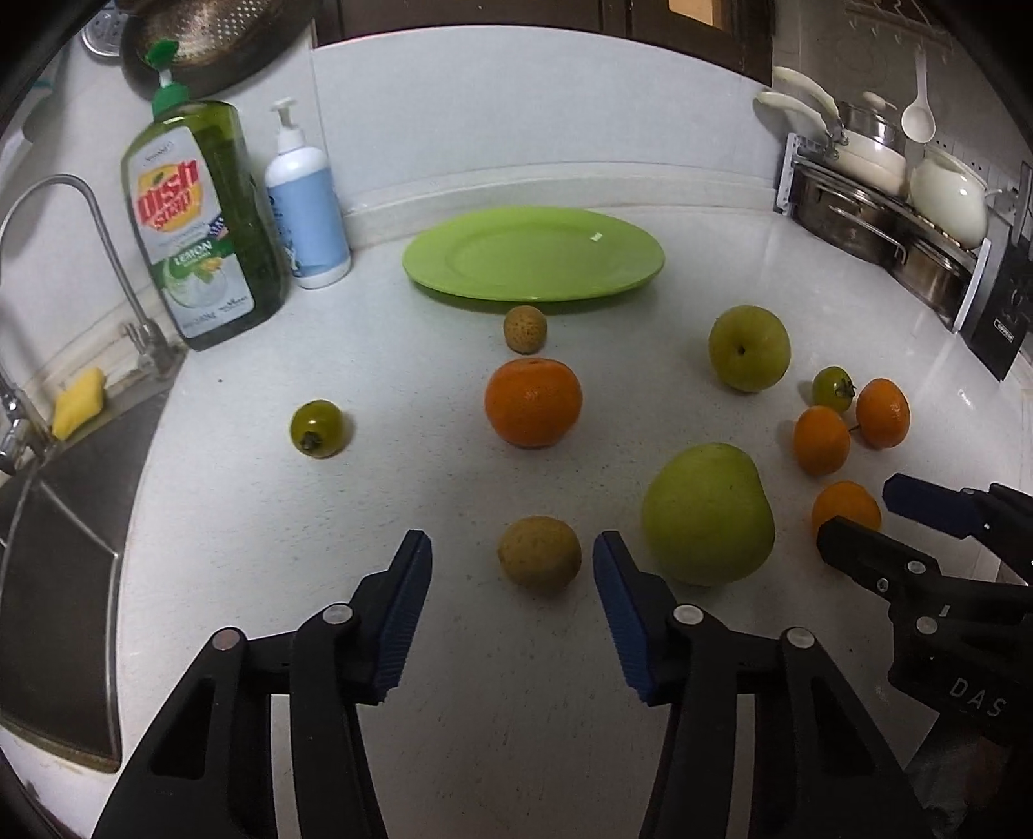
If this image had been mistakenly mirrored left-to-right, on which side of the dish soap bottle seen at (299, 182) would the dull brownish-yellow round fruit seen at (540, 548) appear, right or left?
Left
Making a collage where they overlap and the real depth order is kept, which of the dish soap bottle seen at (299, 182) or the dull brownish-yellow round fruit seen at (540, 548) goes behind?
The dish soap bottle
If the image were rotated 180 degrees, which side of the dull brownish-yellow round fruit seen at (540, 548) would the dish soap bottle seen at (299, 182) be on, right or left?
Right
Which of the dish soap bottle seen at (299, 182) or the dull brownish-yellow round fruit seen at (540, 548) could the wrist camera touch with a shorter straight move?
The dull brownish-yellow round fruit
